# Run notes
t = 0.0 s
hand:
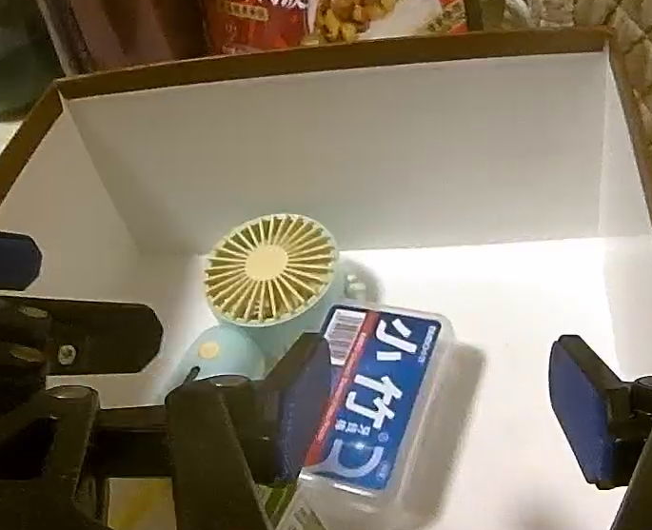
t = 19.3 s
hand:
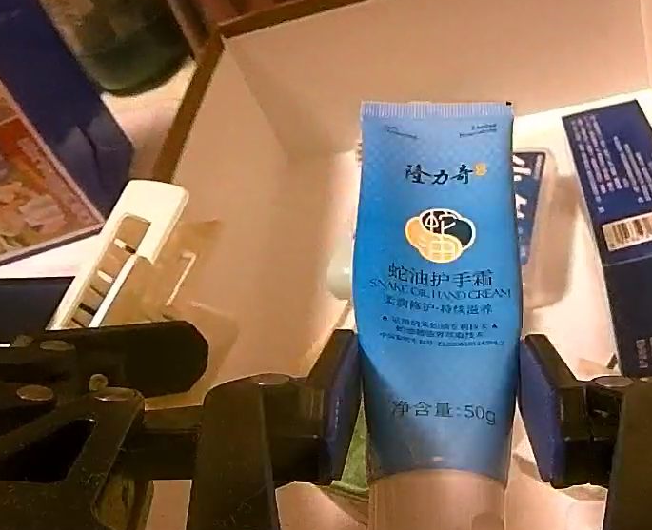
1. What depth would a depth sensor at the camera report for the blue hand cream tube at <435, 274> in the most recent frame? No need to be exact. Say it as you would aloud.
fifteen centimetres
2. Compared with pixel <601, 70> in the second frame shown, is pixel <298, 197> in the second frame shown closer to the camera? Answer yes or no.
no
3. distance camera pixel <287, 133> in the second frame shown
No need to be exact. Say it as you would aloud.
forty-five centimetres
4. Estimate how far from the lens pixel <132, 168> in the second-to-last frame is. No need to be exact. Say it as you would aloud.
thirty-three centimetres
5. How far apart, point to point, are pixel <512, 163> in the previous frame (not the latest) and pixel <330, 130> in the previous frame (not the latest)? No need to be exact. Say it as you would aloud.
eight centimetres
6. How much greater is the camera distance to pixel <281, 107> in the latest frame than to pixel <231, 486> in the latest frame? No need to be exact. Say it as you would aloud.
thirty-six centimetres
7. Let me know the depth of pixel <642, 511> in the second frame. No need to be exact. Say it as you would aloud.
six centimetres
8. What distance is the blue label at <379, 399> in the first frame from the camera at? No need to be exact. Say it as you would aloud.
twenty-six centimetres
